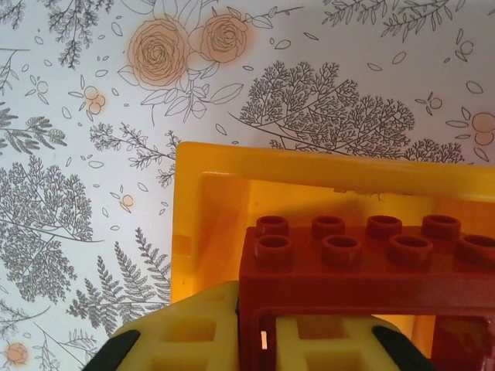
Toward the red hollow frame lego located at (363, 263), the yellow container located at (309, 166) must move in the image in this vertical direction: down.
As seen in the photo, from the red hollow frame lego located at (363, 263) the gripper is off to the left.
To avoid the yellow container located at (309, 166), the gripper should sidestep left.
